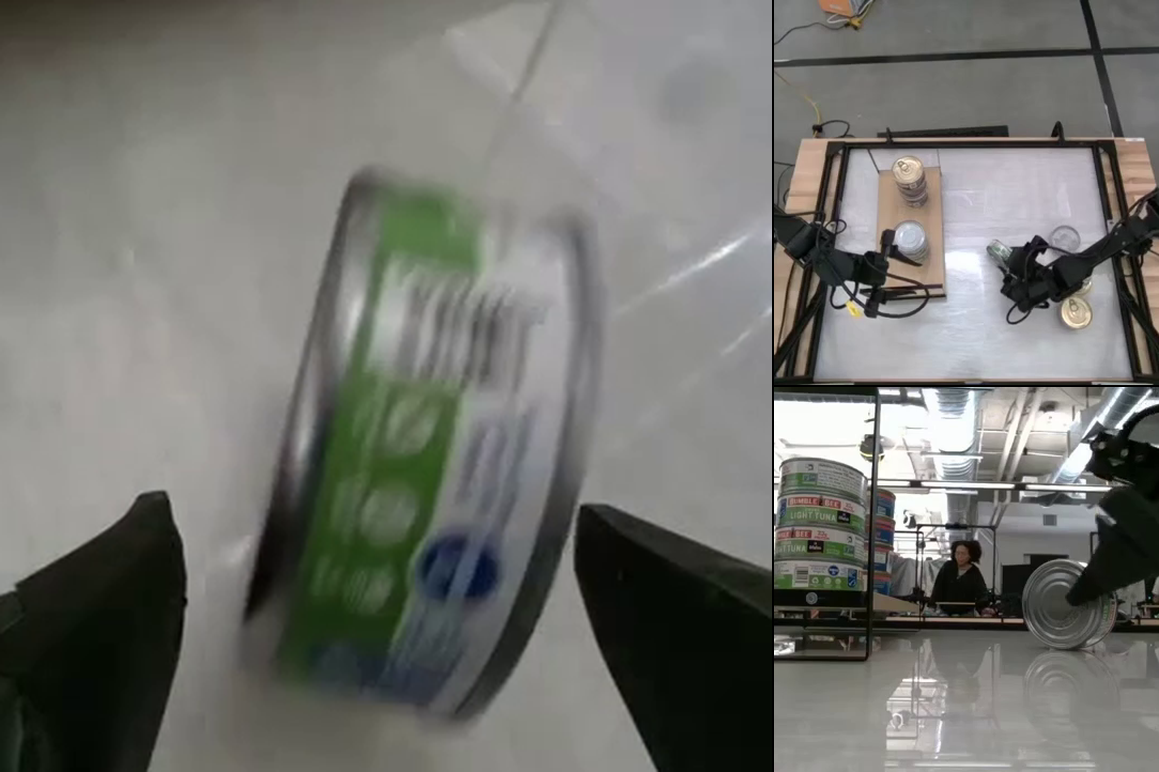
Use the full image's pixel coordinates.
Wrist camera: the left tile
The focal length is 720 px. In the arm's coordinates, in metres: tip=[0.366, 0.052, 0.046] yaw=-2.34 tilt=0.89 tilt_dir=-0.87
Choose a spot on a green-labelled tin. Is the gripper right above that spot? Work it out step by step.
Green-labelled tin: at (436, 447)
Going straight down, the gripper lands at: (392, 528)
Offset right in the image ≈ 0.000 m
Offset up in the image ≈ 0.001 m
Image right, in the arm's axes = (cos(yaw), sin(yaw)) = (cos(-2.34), sin(-2.34)) = (-0.696, -0.718)
Image up, in the arm's axes = (-sin(yaw), cos(yaw)) = (0.718, -0.696)
Move = offset right × image right + offset up × image up = 0.000 × (-0.696, -0.718) + 0.001 × (0.718, -0.696) = (0.001, -0.001) m
Target = tip + move = (0.366, 0.052) + (0.001, -0.001) = (0.367, 0.051) m
Length of the move = √(0.001² + (-0.001)²) = 0.001 m
Lined up (within 0.02 m)? 0.001 < 0.02, so yes
